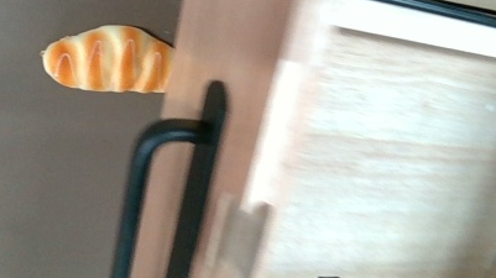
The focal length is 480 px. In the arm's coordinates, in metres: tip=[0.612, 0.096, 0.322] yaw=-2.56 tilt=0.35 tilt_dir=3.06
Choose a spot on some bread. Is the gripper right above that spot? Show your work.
Bread: at (110, 59)
Spot straight below the gripper: (143, 180)
Gap right in the picture ≈ 0.009 m, after correcting for the viewing angle (in raw pixels, the point is left of the landing spot)
Gap up in the picture ≈ -0.007 m, after correcting for the viewing angle (in raw pixels, the point is above the landing spot)
Picture right, in the arm's axes = (cos(yaw), sin(yaw)) = (cos(-2.56), sin(-2.56)) = (-0.836, -0.549)
Picture up, in the arm's axes = (-sin(yaw), cos(yaw)) = (0.549, -0.836)
Move = gap right × picture right + gap up × picture up = 0.009 × (-0.836, -0.549) + (-0.007) × (0.549, -0.836) = (-0.011, 0.001) m
Target = tip + move = (0.612, 0.096) + (-0.011, 0.001) = (0.601, 0.097) m
Length of the move = √((-0.011)² + 0.001²) = 0.011 m
Lined up (within 0.02 m)? 0.011 < 0.02, so yes
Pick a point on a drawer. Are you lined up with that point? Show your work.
Drawer: at (234, 127)
Spot straight below the gripper: (143, 180)
Gap right in the picture ≈ 0.036 m
Gap up in the picture ≈ 0.029 m
Picture right, in the arm's axes = (cos(yaw), sin(yaw)) = (cos(-2.56), sin(-2.56)) = (-0.836, -0.549)
Picture up, in the arm's axes = (-sin(yaw), cos(yaw)) = (0.549, -0.836)
Move = gap right × picture right + gap up × picture up = 0.036 × (-0.836, -0.549) + 0.029 × (0.549, -0.836) = (-0.014, -0.044) m
Target = tip + move = (0.612, 0.096) + (-0.014, -0.044) = (0.598, 0.052) m
Length of the move = √((-0.014)² + (-0.044)²) = 0.046 m
Lined up (within 0.02 m)? 0.046 ≥ 0.02, so no
